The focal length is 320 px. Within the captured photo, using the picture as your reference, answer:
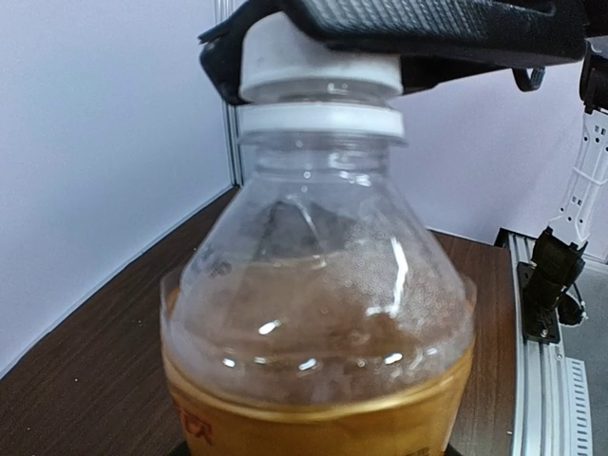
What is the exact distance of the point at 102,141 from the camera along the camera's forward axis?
478mm

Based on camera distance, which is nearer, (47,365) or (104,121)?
(47,365)

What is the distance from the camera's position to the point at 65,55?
35.5 cm

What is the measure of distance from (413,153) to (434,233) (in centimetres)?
18.0

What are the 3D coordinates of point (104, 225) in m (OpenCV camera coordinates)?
(-0.398, -0.024, 0.522)

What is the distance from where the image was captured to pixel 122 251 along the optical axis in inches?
22.67

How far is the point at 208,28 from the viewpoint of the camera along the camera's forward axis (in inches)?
24.78

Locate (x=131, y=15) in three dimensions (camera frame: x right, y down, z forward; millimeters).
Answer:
(-344, -423, 439)

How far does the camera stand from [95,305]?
474 mm

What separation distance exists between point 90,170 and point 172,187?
22.0 centimetres

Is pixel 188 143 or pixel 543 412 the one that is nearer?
pixel 543 412

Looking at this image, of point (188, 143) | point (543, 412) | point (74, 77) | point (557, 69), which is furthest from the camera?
point (188, 143)

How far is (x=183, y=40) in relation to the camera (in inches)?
22.83

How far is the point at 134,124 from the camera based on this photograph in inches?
21.10

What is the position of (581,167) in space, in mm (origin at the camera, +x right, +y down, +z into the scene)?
(361, -94, 315)

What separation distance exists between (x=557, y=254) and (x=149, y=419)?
1.990ft

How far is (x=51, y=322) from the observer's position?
0.43 metres

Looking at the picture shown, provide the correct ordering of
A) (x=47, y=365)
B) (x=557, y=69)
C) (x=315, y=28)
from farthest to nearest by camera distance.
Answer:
1. (x=557, y=69)
2. (x=47, y=365)
3. (x=315, y=28)

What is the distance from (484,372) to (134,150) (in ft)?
2.35

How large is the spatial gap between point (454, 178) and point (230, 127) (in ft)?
1.88

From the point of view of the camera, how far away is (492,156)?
0.59 m

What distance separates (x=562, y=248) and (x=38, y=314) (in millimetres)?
859

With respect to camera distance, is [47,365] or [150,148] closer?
[47,365]
